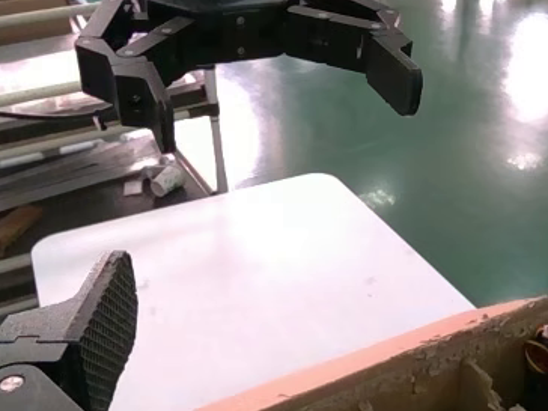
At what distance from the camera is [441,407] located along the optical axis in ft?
1.68

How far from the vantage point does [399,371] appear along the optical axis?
0.49 m

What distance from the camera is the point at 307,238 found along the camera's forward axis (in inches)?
43.85

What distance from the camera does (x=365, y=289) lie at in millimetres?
989

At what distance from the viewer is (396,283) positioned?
0.99m

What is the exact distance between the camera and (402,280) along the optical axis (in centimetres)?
100.3

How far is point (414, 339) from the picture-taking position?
51.0 centimetres
